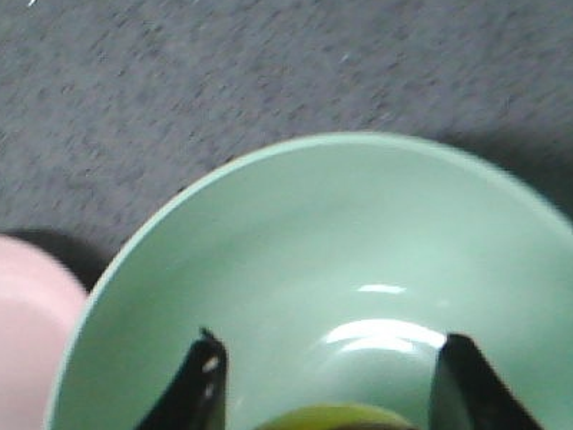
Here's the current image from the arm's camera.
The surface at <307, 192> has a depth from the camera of 26 cm.
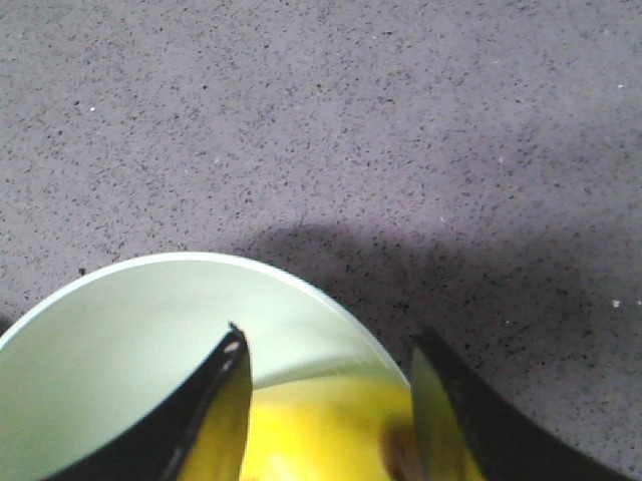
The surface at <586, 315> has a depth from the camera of 25 cm.
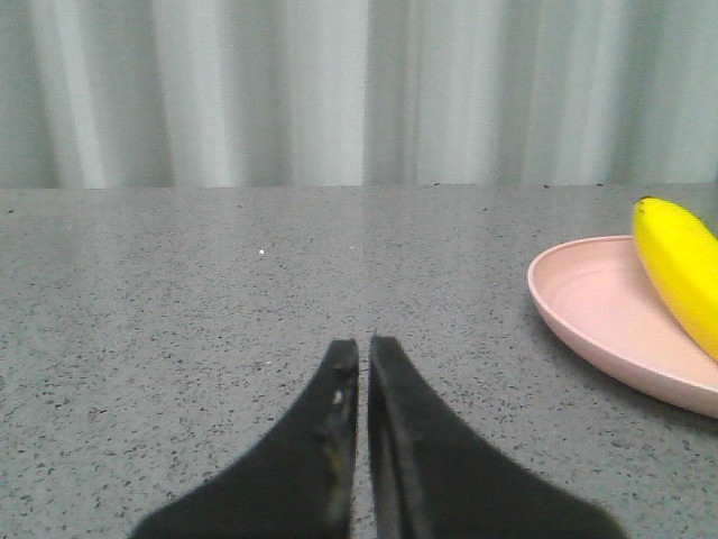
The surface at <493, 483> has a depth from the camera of 6 cm.
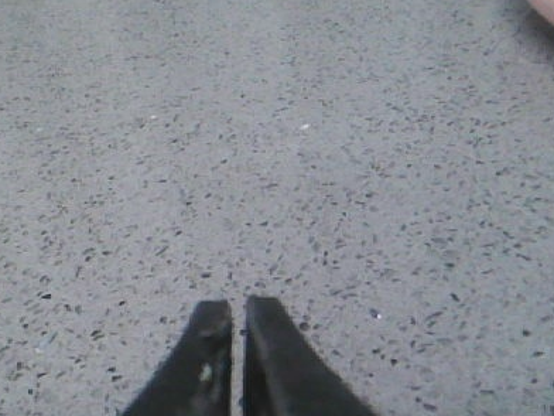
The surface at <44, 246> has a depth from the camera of 21 cm.
